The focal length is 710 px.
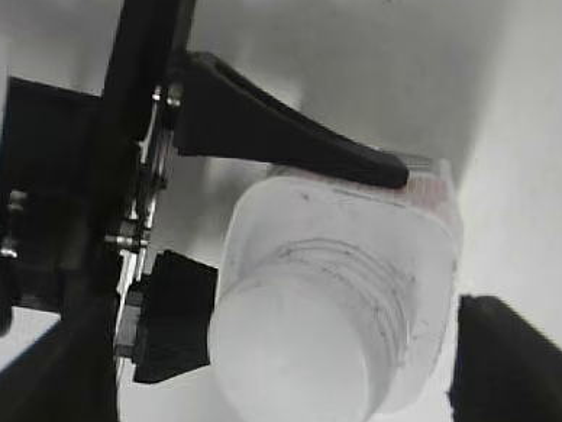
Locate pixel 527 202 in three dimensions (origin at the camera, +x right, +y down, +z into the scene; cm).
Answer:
(8.9, -0.3, 25.5)

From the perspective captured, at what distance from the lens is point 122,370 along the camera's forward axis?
12.11 inches

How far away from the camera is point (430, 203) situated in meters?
0.185

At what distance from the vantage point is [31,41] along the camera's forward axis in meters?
0.285

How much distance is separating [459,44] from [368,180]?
7.5cm

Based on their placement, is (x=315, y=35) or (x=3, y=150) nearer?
(x=3, y=150)

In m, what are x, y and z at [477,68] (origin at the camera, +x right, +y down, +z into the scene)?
(0.069, -0.050, 0.247)

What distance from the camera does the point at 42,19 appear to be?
0.281 m

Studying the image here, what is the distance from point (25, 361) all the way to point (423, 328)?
0.321ft

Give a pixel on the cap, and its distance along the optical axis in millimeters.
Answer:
[299, 351], 147 millimeters

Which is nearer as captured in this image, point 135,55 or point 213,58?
point 135,55

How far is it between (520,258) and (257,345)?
0.482 feet

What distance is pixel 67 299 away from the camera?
19.8 cm

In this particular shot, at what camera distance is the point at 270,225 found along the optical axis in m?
0.171

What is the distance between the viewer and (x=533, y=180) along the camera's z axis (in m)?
0.253

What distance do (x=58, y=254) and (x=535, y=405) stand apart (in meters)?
0.125

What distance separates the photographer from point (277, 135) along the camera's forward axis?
0.644 feet

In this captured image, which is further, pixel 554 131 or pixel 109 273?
pixel 554 131
